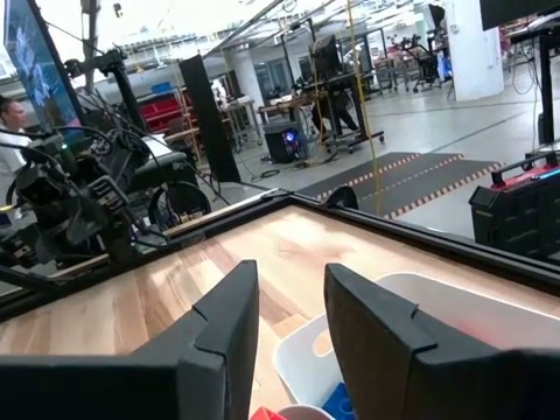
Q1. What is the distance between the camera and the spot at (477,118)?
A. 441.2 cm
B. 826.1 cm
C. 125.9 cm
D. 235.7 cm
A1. A

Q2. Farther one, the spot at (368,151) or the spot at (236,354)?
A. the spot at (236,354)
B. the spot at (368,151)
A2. B

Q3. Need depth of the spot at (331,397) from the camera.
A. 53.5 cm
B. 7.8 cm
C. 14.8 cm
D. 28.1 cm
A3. D

